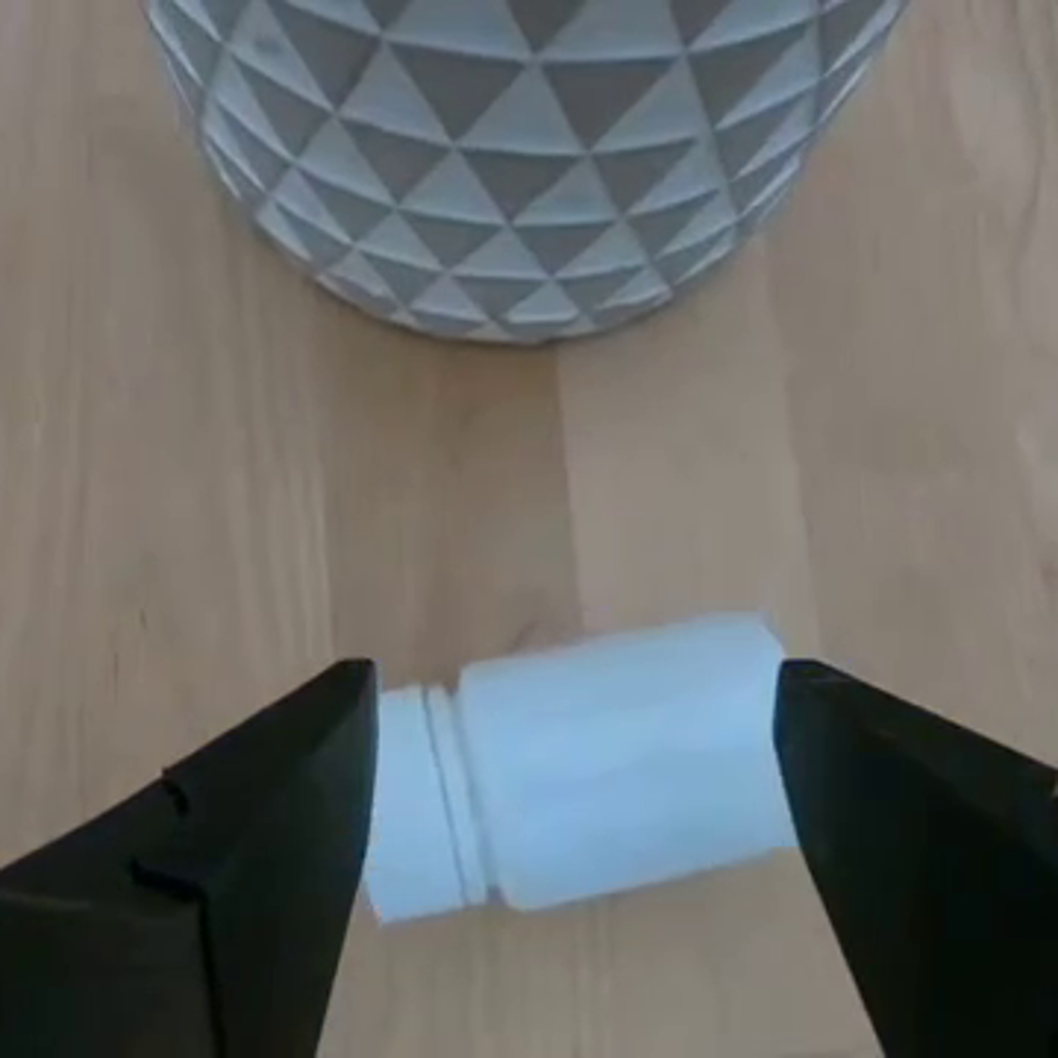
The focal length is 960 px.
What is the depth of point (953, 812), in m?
0.07
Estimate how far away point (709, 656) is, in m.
0.15
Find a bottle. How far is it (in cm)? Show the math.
Position in the image: (577, 774)
Edges: (551, 651), (600, 893)
Size in pixels = √((600 − 551)² + (893 − 651)²) = 247 px
True size ≈ 3.8 cm
Depth = focal length × true size ÷ size in pixels = 960 × 3.8 ÷ 247 = 14.8 cm
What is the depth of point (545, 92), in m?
0.11
